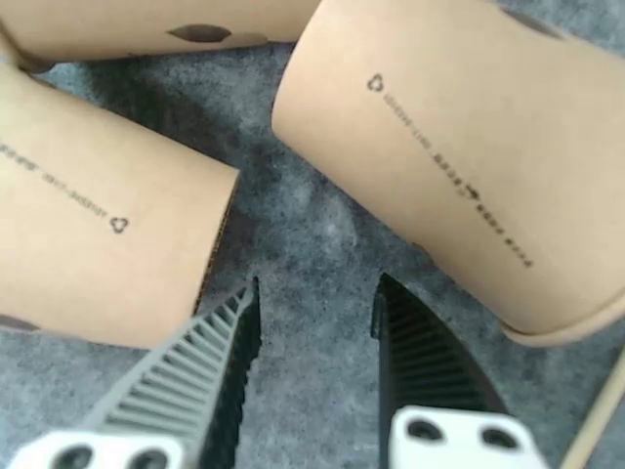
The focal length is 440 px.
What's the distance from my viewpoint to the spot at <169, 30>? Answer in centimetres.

10.7

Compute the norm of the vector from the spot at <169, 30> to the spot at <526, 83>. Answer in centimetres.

8.2

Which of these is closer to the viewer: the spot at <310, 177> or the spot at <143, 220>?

spot at <143, 220>

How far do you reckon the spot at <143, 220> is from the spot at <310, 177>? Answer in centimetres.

7.1

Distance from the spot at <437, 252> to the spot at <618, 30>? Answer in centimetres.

12.3

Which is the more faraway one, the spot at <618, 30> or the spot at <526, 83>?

spot at <618, 30>

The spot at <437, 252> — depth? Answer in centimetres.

10.5

